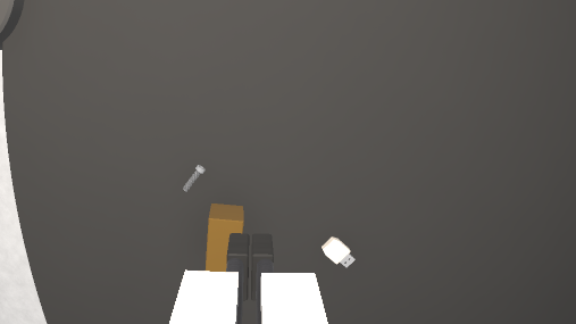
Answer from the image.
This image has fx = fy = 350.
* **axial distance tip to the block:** 5.2 inches
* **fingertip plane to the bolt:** 6.4 inches
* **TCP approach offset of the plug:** 6.4 inches
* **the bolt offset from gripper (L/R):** Left by 2.0 inches
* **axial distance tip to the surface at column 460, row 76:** 7.2 inches
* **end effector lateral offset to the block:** Left by 1.0 inches
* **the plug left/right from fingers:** Right by 3.2 inches
